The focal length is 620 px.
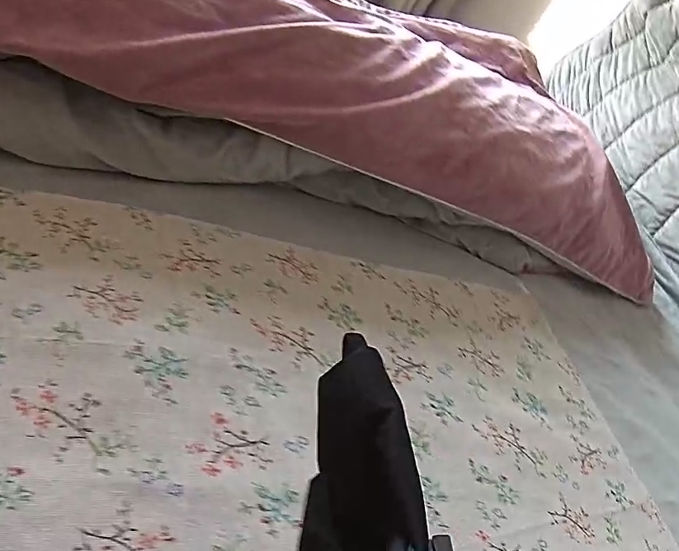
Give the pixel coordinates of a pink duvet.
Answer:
[238, 39]

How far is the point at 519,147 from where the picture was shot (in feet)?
2.44

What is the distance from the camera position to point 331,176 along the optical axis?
2.198ft

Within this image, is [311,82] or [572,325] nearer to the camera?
[311,82]

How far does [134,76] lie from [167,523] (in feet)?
1.24

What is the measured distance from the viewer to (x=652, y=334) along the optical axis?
88.8 cm

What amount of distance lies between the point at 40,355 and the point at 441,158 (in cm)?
48.1

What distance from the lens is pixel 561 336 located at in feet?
2.29

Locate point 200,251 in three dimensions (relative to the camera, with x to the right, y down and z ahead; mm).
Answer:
(-117, -23, 507)

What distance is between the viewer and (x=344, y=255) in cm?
61.0

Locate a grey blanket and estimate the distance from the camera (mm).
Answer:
(121, 130), 522 mm

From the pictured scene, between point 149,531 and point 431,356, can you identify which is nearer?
point 149,531

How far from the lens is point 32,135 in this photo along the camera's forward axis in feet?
1.58

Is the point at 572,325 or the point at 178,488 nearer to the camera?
the point at 178,488

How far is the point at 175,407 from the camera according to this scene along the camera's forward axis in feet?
1.19

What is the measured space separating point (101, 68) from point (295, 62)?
0.622ft

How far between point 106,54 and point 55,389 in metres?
0.30

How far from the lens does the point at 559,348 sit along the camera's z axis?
2.175 ft

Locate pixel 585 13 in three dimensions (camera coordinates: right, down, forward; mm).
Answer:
(724, -860, 1698)
